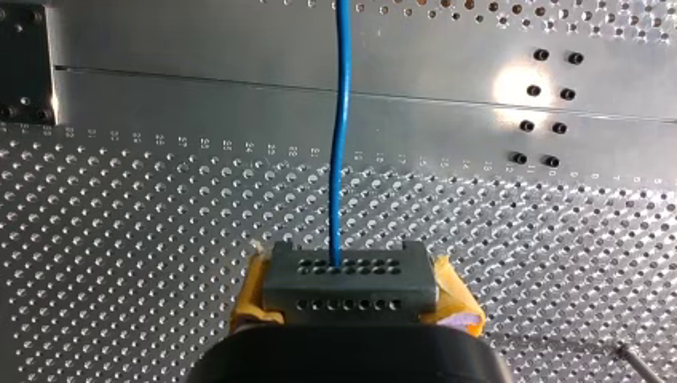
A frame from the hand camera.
Prompt: camera-to-point column 583, row 358 minus camera-to-point column 79, row 123? Give it in cm.
Response: About 7.8 cm.

Prompt: camera-to-point column 29, row 278 minus camera-to-point column 109, row 32? Give it in cm.
Response: About 6.8 cm.

Prompt: Depth reading at point column 460, row 184? Give it in cm.
Response: About 44.9 cm.

Prompt: Tell me the distance between the camera and point column 190, row 296. Give it in cm.
Response: About 48.3 cm.

